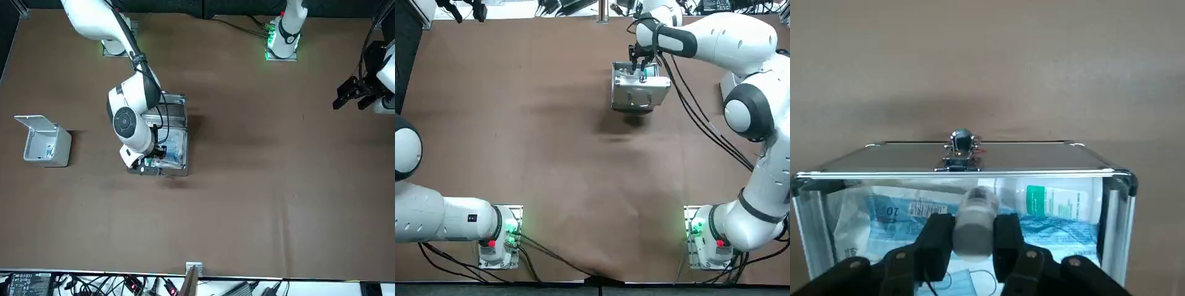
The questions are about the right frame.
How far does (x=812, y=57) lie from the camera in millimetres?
269

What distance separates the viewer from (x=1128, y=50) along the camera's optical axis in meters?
0.254

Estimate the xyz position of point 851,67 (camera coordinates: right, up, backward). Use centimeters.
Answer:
(-15.6, 9.5, -26.9)

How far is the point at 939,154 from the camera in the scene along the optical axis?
21.9cm

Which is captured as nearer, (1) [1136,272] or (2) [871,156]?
(2) [871,156]

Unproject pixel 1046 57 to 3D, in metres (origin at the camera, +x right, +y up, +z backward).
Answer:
(0.062, 0.101, -0.259)

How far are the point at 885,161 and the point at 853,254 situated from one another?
3.57 inches

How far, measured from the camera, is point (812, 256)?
193 millimetres

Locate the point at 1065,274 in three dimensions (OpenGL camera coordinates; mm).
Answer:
(30, -49, -93)

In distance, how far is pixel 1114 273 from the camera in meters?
0.184

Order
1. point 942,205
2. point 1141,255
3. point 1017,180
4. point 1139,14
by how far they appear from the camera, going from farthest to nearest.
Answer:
point 1141,255 → point 1139,14 → point 942,205 → point 1017,180

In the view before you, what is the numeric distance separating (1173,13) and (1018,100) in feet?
0.589

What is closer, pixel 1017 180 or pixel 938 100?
pixel 1017 180

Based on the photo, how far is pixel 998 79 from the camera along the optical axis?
26.6cm

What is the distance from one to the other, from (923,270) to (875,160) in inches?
4.96

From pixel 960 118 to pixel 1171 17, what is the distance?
0.808 ft

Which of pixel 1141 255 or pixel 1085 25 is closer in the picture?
pixel 1085 25

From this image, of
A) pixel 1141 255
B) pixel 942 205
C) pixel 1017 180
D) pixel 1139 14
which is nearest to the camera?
pixel 1017 180

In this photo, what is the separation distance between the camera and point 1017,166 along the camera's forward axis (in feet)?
0.584

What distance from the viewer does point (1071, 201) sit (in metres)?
0.182

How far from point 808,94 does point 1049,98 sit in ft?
0.920

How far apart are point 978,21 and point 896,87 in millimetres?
116

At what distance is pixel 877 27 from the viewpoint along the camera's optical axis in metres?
0.259
